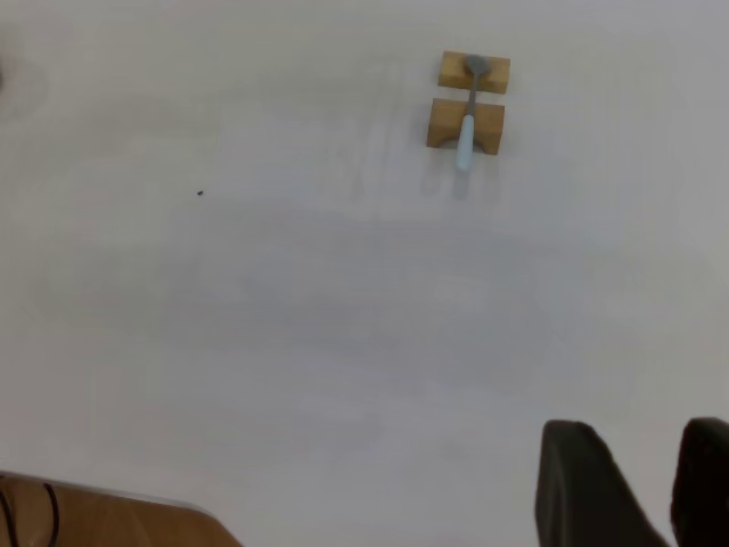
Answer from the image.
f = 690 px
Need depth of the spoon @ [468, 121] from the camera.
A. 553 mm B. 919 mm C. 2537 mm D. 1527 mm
A.
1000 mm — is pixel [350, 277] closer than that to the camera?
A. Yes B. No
A.
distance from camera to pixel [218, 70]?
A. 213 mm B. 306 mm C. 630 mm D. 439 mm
C.
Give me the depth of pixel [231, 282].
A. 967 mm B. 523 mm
B.
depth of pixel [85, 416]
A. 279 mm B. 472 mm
B.
